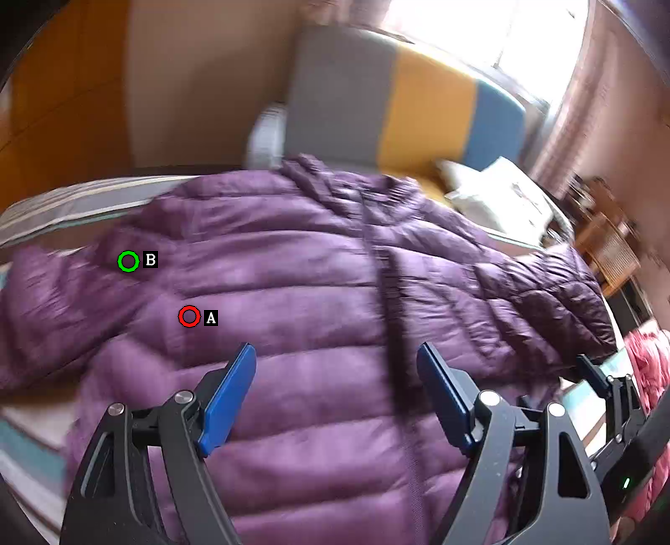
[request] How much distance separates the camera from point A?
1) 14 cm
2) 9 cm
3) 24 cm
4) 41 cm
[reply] 1) 14 cm
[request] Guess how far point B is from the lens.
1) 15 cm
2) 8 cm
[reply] 1) 15 cm
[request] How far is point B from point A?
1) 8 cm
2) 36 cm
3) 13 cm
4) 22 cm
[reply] 1) 8 cm
